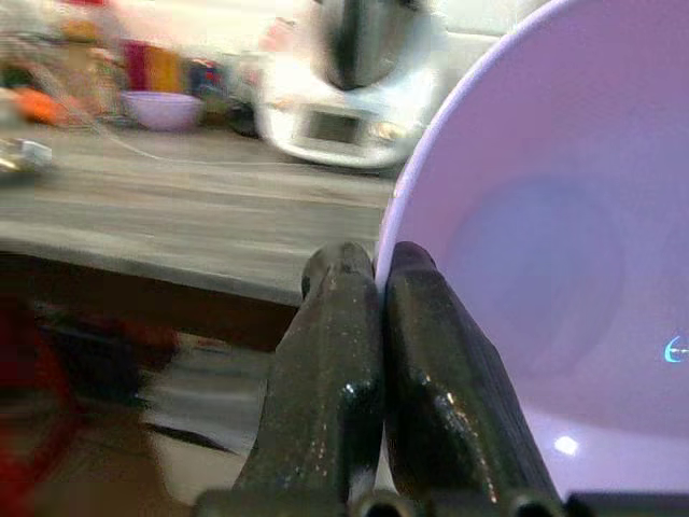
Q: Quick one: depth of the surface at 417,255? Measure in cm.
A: ~8.4 centimetres
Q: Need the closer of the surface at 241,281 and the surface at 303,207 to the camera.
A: the surface at 241,281
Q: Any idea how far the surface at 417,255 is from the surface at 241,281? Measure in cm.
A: ~29.7 centimetres
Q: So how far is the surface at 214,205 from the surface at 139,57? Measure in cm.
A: ~61.4 centimetres
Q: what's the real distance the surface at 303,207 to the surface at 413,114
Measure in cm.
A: ~27.2 centimetres
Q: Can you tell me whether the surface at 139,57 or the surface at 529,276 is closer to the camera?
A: the surface at 529,276
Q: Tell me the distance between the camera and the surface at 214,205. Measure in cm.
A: ~53.3 centimetres
